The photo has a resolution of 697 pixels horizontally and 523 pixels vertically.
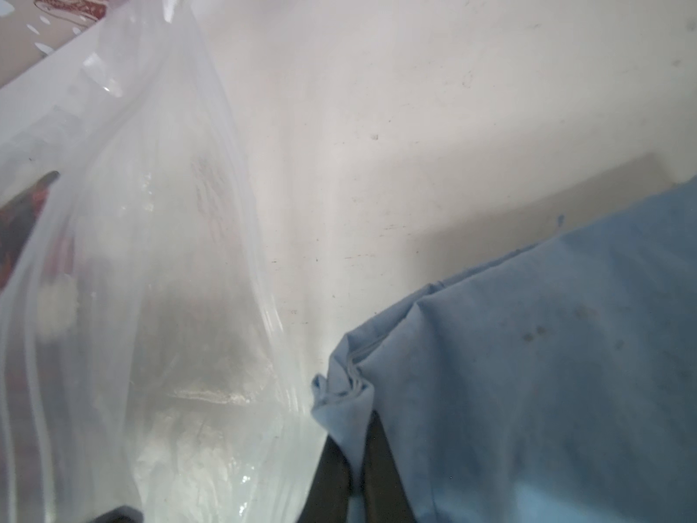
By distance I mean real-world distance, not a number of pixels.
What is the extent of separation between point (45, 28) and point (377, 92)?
52.2cm

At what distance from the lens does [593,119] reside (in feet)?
0.43

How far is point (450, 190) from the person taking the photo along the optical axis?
15.1 cm

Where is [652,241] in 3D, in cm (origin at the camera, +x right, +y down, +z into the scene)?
(11.1, -0.7, 10.6)

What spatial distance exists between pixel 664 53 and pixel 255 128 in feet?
0.72

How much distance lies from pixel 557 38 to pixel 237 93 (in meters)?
0.20

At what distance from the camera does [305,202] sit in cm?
18.5

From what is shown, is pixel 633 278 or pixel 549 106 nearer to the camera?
pixel 633 278

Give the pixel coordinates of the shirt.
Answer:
(565, 362)

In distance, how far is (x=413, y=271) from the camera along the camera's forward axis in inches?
6.04

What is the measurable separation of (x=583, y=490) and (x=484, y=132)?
0.15 m

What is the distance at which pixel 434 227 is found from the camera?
15.2cm

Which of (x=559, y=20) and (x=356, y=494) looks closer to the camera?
(x=356, y=494)

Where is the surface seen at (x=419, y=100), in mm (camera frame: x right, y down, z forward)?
(40, -85, 164)

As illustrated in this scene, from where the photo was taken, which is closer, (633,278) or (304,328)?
(633,278)

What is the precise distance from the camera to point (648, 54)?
0.12m

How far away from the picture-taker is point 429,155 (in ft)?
0.52

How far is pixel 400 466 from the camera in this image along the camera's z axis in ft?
0.33
